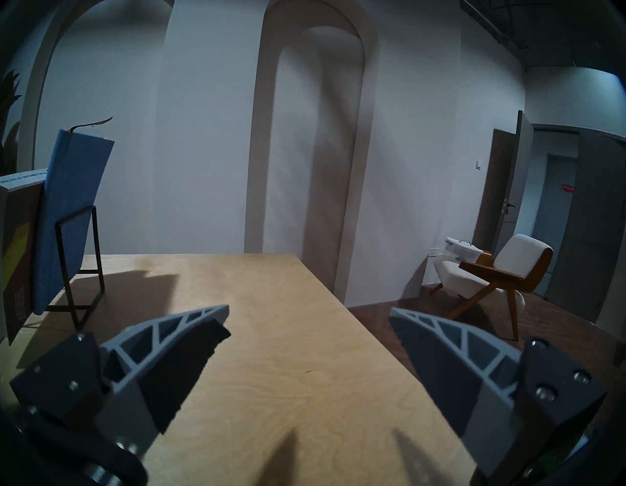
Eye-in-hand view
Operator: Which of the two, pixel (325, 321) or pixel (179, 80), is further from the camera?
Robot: That would be pixel (179, 80).
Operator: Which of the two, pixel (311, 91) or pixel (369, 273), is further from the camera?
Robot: That would be pixel (369, 273).
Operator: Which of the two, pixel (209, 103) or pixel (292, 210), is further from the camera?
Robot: That would be pixel (292, 210).
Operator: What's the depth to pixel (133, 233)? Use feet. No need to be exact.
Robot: It's 4 feet away.
